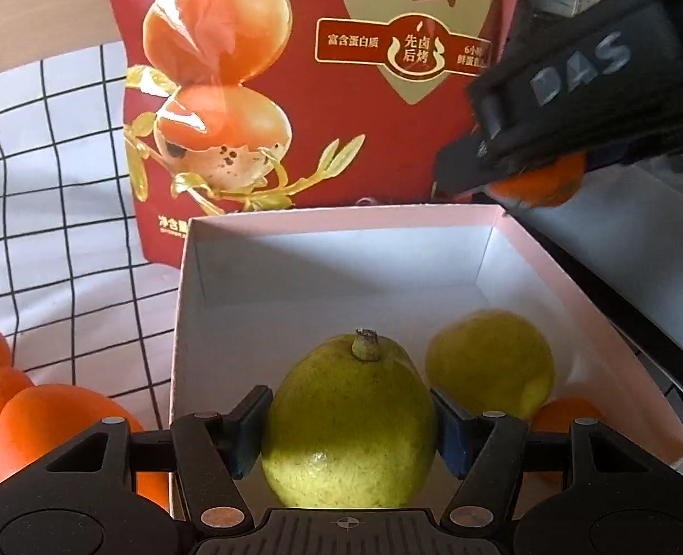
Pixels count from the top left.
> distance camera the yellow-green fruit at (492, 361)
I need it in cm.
17.5
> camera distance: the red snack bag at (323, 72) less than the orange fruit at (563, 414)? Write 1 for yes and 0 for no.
0
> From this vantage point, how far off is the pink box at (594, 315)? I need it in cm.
18.7
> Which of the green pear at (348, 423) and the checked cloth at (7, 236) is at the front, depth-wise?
green pear
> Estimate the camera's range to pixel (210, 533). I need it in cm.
5.6
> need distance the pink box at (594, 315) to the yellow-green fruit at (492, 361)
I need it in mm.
66
